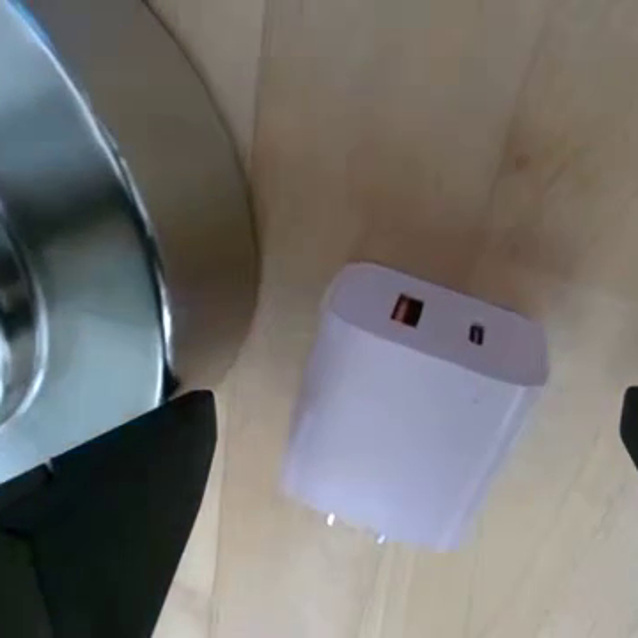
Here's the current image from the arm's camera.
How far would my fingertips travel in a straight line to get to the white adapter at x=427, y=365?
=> roughly 1.8cm
